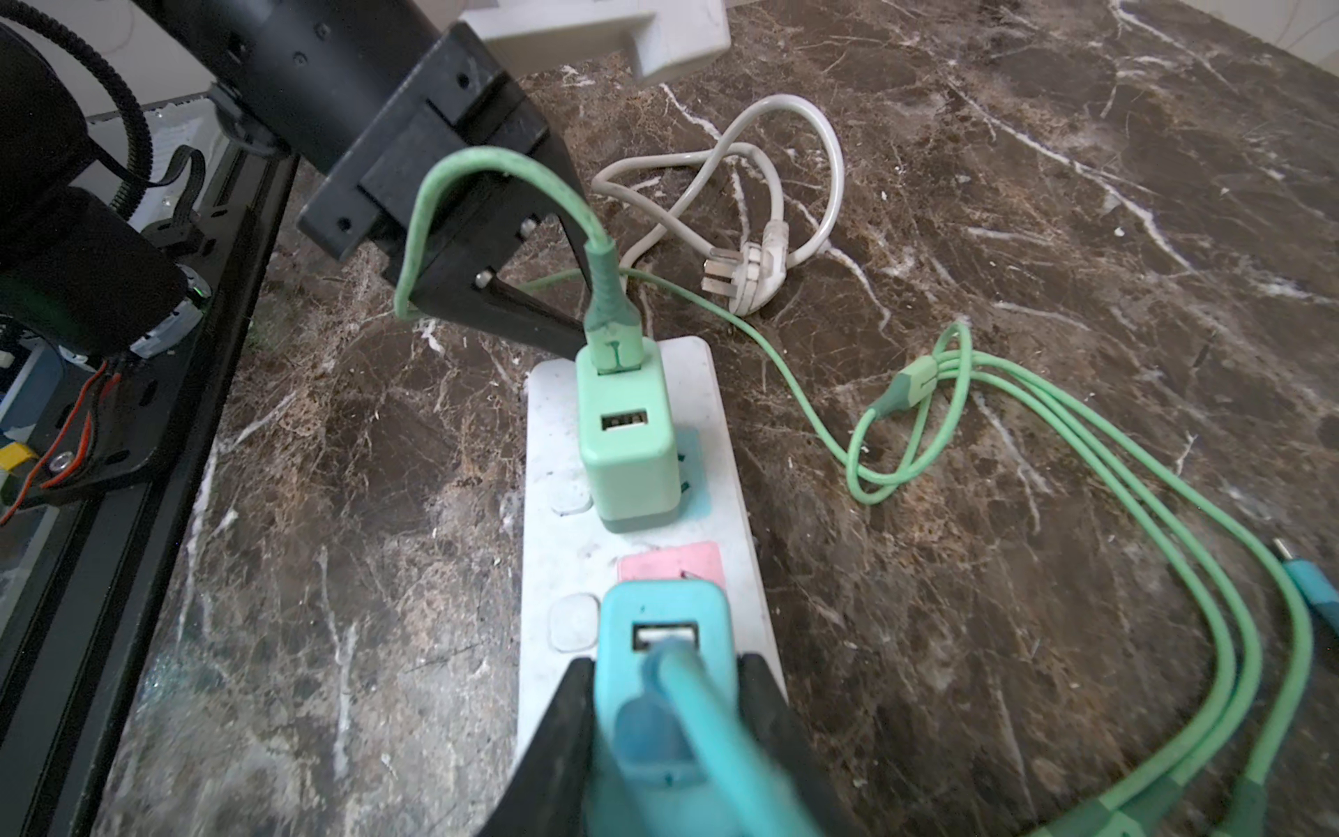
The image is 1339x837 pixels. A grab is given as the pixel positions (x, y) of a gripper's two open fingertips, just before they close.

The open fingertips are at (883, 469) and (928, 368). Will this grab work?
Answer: No

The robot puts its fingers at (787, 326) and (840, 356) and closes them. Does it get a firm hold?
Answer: No

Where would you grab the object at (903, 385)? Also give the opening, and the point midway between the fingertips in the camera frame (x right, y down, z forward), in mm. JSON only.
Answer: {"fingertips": [[863, 382], [973, 455]], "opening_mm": 48, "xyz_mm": [100, 0, 189]}

